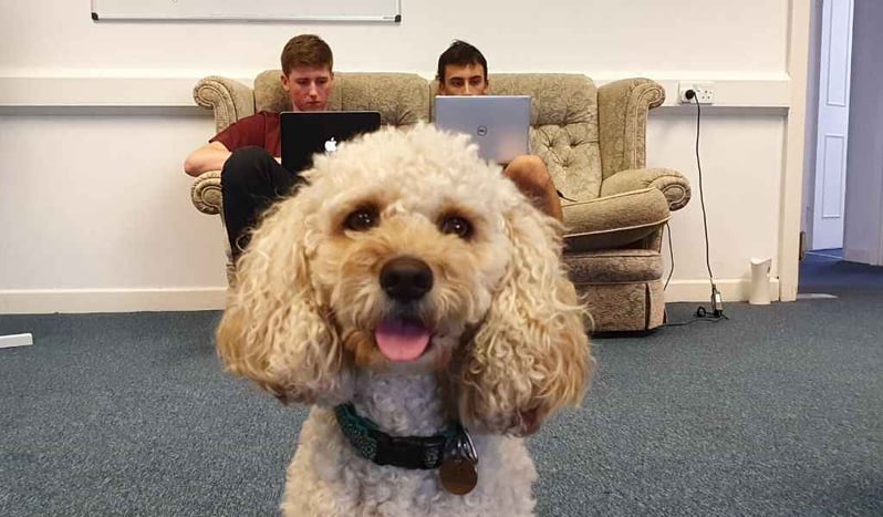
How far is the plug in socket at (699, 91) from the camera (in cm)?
367.2
